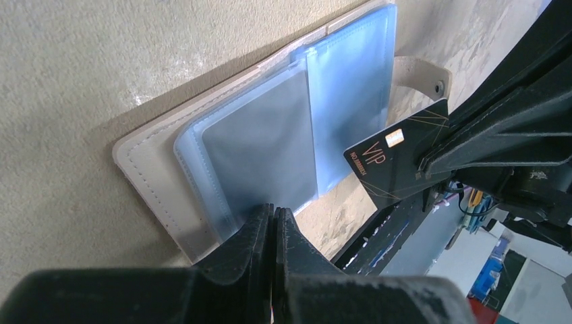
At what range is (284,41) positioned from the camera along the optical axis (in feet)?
0.398

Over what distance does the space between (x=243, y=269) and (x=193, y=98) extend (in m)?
0.063

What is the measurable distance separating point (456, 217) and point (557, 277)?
3077mm

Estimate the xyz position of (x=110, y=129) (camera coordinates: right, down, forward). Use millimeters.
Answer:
(-55, -11, 88)

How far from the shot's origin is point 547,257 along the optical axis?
2783 mm

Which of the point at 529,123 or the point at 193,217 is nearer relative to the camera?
the point at 193,217

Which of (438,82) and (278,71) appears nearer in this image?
(278,71)

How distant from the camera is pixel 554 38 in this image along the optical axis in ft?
0.428

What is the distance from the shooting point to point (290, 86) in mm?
124

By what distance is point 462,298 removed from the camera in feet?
0.104

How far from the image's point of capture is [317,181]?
17.5 cm

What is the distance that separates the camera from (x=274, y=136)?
5.16 inches

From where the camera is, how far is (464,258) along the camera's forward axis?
2.768 metres

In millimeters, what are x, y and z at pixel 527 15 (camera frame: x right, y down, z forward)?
(349, -220, 423)

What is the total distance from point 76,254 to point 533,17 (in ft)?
2.102

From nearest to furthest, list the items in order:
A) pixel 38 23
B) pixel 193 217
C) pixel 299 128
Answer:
pixel 38 23, pixel 193 217, pixel 299 128

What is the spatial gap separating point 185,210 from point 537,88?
6.52 inches

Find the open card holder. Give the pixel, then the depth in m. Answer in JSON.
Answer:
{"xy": [150, 177], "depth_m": 0.098}

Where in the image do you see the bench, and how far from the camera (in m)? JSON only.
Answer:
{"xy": [80, 60], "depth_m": 0.076}
